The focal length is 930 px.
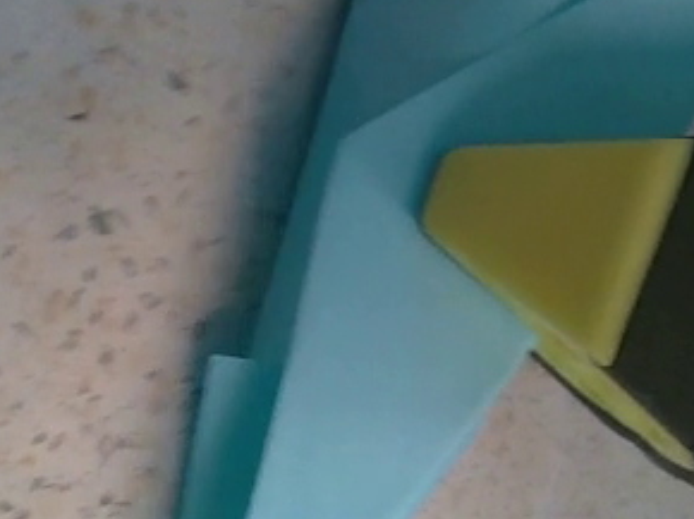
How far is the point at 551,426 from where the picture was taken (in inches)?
11.02

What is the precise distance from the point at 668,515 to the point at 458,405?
24.3 cm

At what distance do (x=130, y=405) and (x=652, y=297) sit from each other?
0.271ft

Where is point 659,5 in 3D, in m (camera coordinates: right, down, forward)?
(0.055, -0.044, 0.170)

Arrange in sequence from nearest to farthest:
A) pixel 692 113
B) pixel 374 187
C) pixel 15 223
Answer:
pixel 15 223 < pixel 374 187 < pixel 692 113

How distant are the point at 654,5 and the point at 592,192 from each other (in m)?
0.05

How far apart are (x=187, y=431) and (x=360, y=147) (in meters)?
0.06

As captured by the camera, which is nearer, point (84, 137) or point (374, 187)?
point (84, 137)

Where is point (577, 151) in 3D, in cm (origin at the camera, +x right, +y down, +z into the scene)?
(3.5, -1.6, 14.4)

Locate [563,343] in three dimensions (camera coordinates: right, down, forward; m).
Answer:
(0.035, 0.014, 0.156)

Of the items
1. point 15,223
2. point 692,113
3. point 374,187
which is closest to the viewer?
point 15,223

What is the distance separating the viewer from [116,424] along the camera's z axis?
0.486 feet

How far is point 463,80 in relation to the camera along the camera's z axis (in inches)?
6.33

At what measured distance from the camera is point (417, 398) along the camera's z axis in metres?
0.17

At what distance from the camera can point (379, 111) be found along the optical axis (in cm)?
16.7

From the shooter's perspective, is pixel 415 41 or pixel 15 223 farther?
pixel 415 41

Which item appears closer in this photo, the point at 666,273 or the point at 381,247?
the point at 666,273

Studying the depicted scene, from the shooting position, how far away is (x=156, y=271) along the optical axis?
0.15 m

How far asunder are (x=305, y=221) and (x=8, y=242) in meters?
0.06

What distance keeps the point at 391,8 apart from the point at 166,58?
4.6cm

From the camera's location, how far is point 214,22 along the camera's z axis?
154 mm

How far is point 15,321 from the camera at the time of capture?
131 mm

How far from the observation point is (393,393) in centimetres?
16.9
